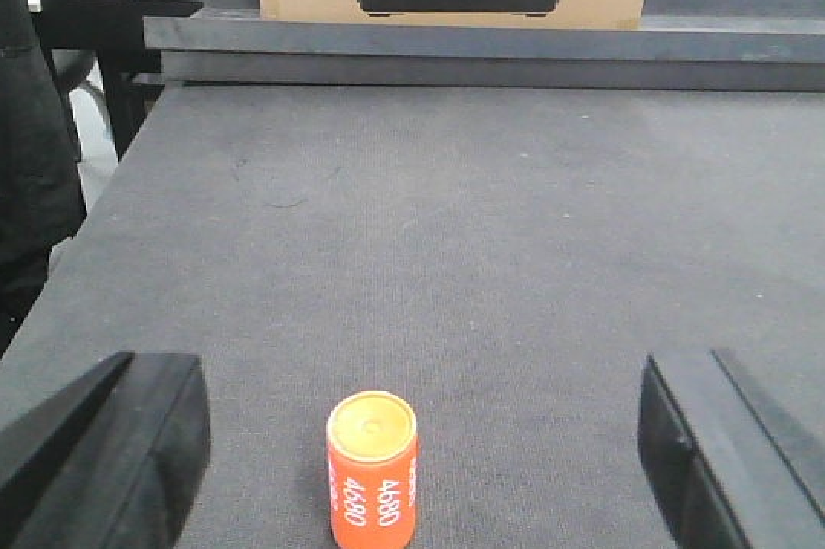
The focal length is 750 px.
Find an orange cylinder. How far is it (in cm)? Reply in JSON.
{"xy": [371, 428], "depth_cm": 37.3}
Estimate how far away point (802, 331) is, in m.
0.561
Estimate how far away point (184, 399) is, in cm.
9.8
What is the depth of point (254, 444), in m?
0.455
